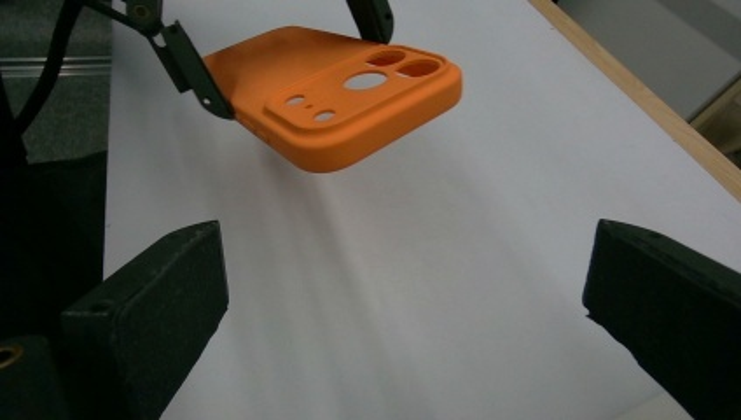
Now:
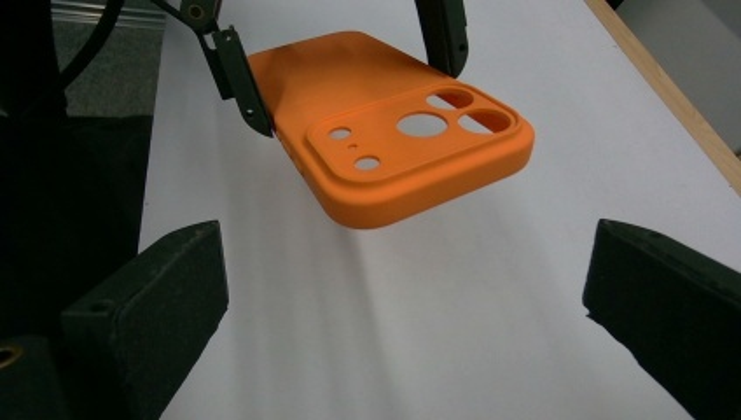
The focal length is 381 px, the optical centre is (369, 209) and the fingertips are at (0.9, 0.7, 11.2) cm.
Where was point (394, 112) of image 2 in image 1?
[339, 76]
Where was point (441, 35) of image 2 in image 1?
[368, 10]
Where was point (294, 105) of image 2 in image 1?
[248, 89]
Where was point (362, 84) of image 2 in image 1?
[306, 62]
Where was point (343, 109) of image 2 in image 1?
[293, 82]
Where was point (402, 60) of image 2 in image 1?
[337, 39]
